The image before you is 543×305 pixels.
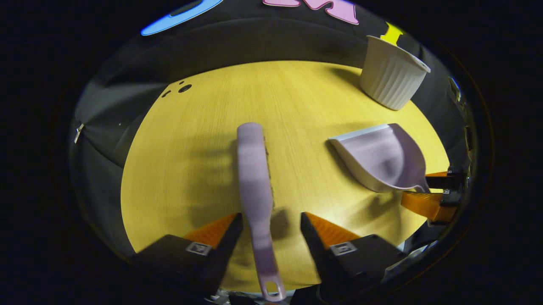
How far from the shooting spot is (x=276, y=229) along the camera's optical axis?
175mm

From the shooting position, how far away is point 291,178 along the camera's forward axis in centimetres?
21.7

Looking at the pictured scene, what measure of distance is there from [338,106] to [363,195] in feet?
0.83

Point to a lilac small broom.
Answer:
(254,169)

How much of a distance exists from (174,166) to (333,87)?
1.659 feet

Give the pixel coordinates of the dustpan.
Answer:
(382, 159)

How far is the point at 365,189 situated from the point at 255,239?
0.21 metres

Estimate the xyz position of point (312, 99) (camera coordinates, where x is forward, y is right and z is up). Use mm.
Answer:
(315, 109, 166)

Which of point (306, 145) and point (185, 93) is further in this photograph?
point (185, 93)

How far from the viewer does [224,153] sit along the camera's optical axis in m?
0.24

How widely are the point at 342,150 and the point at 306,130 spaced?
86 millimetres

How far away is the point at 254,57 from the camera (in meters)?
0.43

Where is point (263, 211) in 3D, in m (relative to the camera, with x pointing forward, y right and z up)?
(0.125, -0.008, -0.064)

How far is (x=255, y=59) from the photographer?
0.45 m

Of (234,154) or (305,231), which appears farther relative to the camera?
(234,154)

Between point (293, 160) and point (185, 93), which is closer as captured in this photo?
point (293, 160)

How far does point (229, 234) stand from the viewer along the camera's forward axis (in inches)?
3.77

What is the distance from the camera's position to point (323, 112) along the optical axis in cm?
29.0

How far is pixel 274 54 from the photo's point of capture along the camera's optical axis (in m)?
0.42
